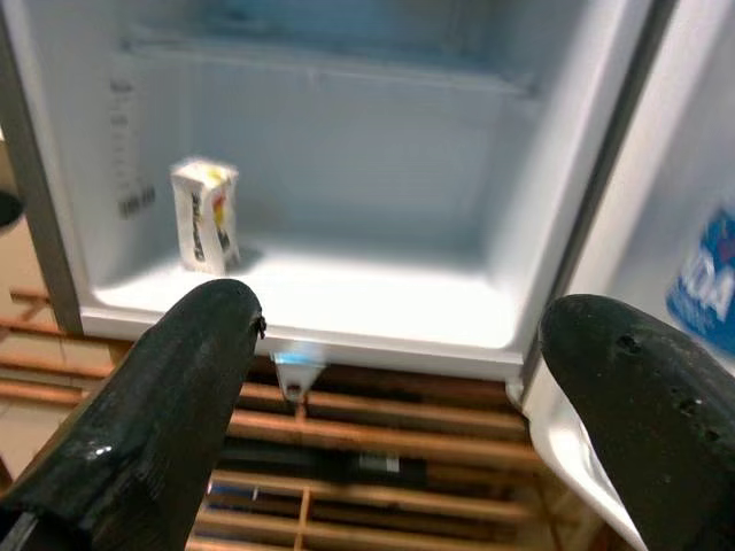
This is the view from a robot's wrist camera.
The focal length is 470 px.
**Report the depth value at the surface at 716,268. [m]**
0.162 m

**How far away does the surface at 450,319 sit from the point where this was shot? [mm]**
400 mm

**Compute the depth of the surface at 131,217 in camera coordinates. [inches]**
16.3 in

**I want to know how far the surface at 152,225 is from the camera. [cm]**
44.2 cm

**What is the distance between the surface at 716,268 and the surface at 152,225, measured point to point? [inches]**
17.1 in

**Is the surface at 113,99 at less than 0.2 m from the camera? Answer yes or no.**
no

